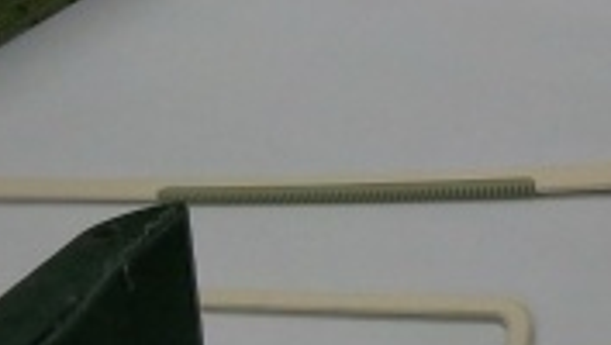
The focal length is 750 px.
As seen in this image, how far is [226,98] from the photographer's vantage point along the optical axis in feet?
1.168

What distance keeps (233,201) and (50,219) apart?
8.0cm

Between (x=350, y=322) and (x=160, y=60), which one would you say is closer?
(x=350, y=322)

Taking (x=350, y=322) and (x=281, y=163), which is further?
(x=281, y=163)

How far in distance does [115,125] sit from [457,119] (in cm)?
16.1

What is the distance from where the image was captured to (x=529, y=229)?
234 millimetres

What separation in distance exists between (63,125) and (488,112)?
0.665ft

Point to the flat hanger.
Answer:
(457,305)

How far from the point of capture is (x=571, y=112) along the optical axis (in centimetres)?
27.1

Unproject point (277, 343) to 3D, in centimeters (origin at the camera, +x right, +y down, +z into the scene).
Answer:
(-0.7, 5.2, 23.4)

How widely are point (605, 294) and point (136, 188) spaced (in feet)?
0.633

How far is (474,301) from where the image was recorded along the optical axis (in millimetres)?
217

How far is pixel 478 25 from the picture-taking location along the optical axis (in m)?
0.337

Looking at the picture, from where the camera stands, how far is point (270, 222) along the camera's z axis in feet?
0.914

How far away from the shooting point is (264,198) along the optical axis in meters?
0.289

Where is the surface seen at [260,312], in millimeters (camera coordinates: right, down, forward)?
(-13, 45, 247)

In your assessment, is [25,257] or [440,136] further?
[25,257]

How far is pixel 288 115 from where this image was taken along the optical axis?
329 mm
